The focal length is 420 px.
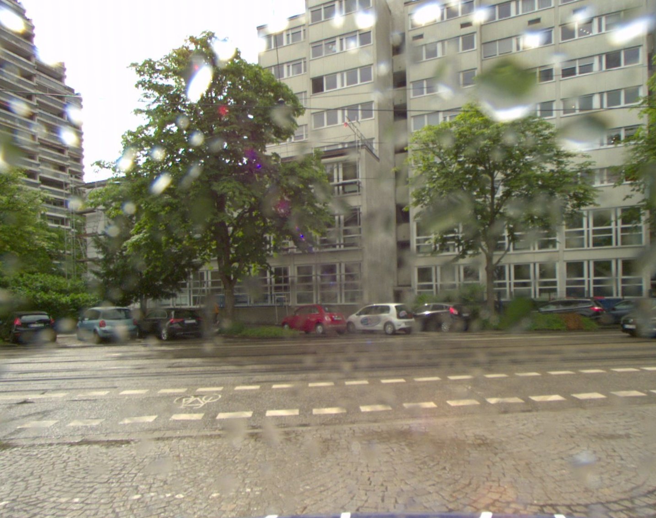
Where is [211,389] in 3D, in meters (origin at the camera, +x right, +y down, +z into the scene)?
(-2.34, 2.67, 8.37)

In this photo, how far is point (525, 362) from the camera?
411 inches

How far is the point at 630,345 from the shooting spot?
42.7 ft

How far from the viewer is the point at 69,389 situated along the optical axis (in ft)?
29.2

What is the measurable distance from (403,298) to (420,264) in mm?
3299

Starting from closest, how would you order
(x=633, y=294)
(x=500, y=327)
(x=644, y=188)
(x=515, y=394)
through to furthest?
(x=515, y=394) < (x=500, y=327) < (x=644, y=188) < (x=633, y=294)

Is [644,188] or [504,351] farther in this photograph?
[644,188]

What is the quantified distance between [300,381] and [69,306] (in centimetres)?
2141

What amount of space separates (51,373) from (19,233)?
12.1 meters

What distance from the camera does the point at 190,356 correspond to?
13.5m

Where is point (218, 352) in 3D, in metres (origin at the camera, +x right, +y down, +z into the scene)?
(-3.70, 3.23, 14.15)

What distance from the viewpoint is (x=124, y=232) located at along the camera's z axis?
22993 mm

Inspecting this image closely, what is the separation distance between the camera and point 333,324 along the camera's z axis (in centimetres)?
1912

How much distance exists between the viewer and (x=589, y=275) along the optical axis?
30028mm

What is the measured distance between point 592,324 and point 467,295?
8.53 m

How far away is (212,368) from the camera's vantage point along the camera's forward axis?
10846 mm

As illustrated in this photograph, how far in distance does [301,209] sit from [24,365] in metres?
13.3

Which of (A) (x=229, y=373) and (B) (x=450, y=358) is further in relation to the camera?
(B) (x=450, y=358)

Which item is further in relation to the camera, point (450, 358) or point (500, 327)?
point (500, 327)

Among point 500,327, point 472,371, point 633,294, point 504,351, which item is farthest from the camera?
point 633,294

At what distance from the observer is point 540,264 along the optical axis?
103 ft

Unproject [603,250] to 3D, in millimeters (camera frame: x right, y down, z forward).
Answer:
(20154, -613, 29774)

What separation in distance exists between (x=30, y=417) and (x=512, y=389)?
8457 millimetres
